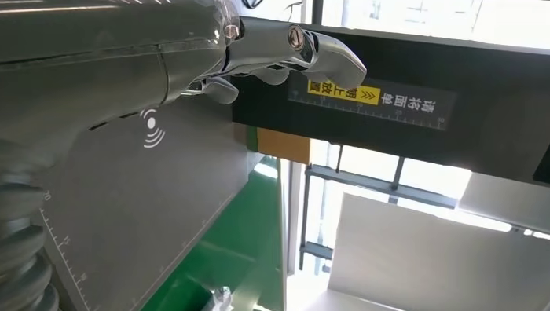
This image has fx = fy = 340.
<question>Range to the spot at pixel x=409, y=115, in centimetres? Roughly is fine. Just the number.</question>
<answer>41</answer>
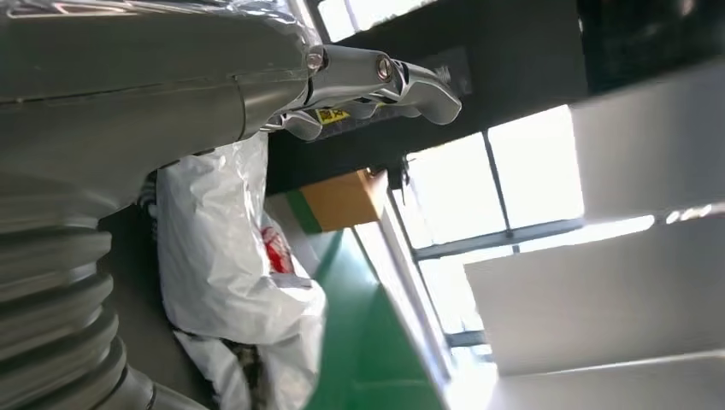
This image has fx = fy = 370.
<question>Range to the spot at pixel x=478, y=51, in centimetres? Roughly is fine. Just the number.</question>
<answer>38</answer>
